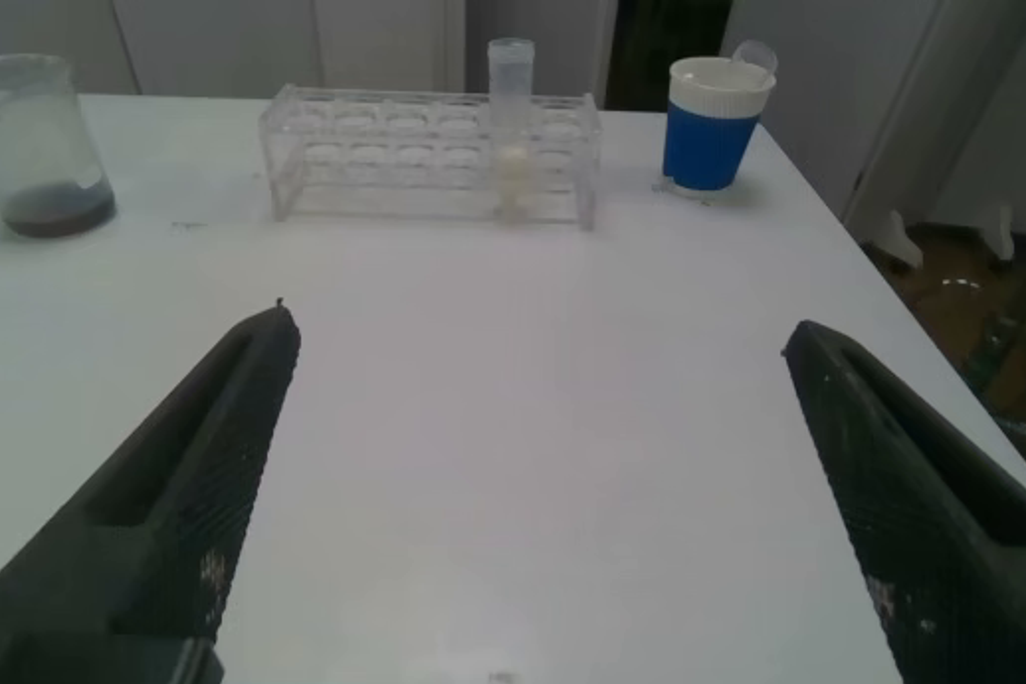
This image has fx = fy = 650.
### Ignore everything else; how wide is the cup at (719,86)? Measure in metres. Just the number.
0.064

